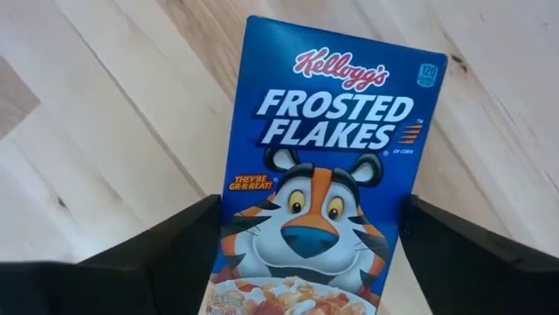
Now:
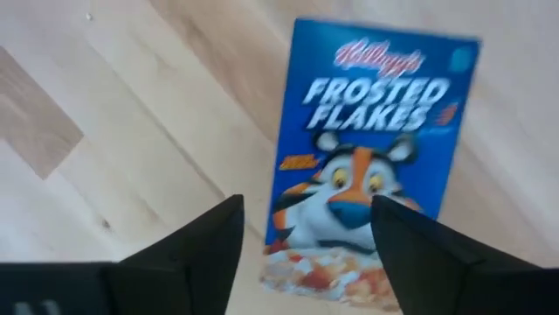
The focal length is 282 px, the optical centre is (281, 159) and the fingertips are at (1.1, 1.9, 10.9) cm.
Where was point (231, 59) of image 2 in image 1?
[212, 30]
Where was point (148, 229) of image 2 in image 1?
[109, 211]
